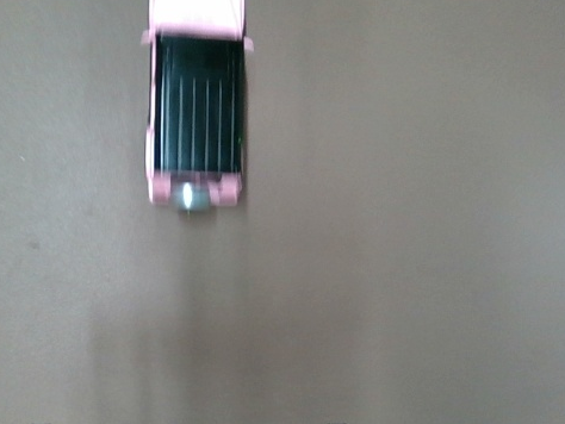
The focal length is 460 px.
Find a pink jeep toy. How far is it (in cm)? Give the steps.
Location: (196, 33)
Endpoints: (150, 89), (243, 89)
Size in pixels = 243 - 150 = 93 px
True size ≈ 4.9 cm
Distance from the camera = focal length · true size / size in pixels = 460 · 4.9 / 93 = 24.2 cm
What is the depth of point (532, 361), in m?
0.295
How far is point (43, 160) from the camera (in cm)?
25.6
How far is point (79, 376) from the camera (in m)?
0.262
